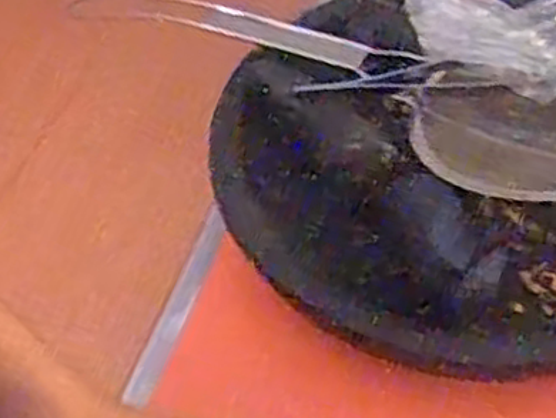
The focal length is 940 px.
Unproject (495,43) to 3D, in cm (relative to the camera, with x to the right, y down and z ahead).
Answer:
(13.9, -10.6, 58.9)

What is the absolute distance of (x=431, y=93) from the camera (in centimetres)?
60.9

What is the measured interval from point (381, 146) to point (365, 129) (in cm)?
1.7

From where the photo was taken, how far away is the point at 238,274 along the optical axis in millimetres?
595

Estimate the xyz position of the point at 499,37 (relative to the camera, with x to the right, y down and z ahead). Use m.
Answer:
(0.142, -0.109, 0.586)

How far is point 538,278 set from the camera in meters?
0.56

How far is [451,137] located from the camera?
1.941 feet

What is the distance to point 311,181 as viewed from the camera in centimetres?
59.7

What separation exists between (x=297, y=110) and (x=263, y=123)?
0.03 m

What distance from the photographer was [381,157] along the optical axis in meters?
0.60

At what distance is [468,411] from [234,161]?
21.0cm

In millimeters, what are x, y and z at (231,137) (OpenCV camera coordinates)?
(-29, -46, 608)

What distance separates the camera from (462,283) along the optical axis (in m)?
0.57

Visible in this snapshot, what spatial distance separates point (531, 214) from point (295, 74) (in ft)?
0.61

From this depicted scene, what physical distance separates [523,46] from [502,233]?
4.69 inches

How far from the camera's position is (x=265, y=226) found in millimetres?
590

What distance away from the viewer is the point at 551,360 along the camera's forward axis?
550 mm
